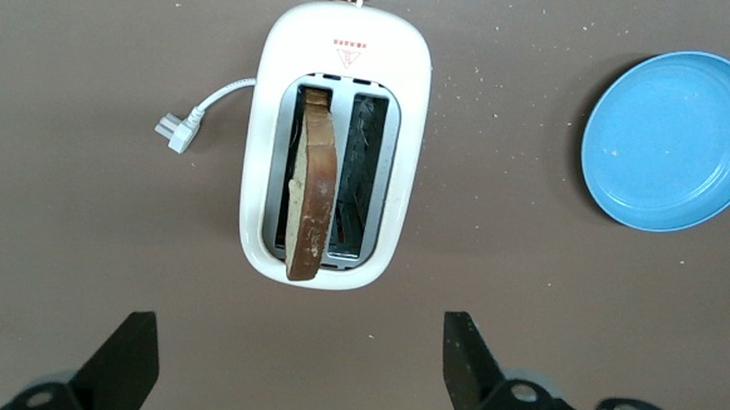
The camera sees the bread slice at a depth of 28.8 cm.
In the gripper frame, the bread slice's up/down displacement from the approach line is 2.5 cm up.
